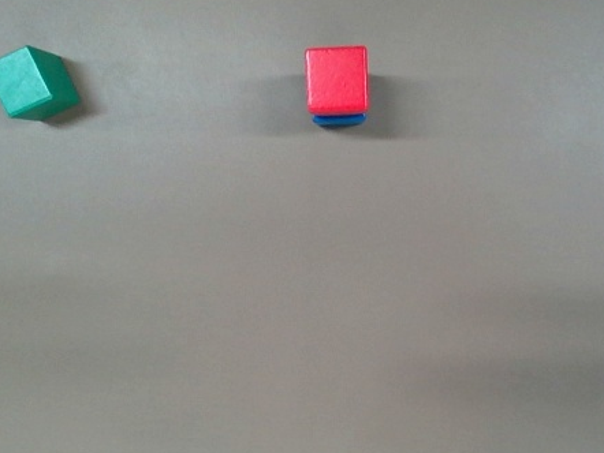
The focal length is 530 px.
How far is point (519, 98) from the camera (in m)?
0.510
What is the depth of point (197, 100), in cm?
52.0
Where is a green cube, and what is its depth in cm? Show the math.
Position in the image: (32, 83)
Edge pixels: (1, 98), (65, 68)
Apparent size = sqrt((65 - 1)**2 + (98 - 68)**2) = 71 px
Physical size ~ 6.5 cm
Distance = focal length * physical size / apparent size = 530 * 6.5 / 71 = 48.5 cm
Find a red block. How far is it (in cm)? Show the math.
Position in the image: (335, 67)
Edge pixels: (335, 46), (337, 113)
Apparent size = sqrt((337 - 335)**2 + (113 - 46)**2) = 67 px
Physical size ~ 5.1 cm
Distance = focal length * physical size / apparent size = 530 * 5.1 / 67 = 40.3 cm
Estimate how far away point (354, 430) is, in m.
0.596
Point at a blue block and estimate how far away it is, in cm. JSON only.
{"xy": [323, 120], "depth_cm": 47.9}
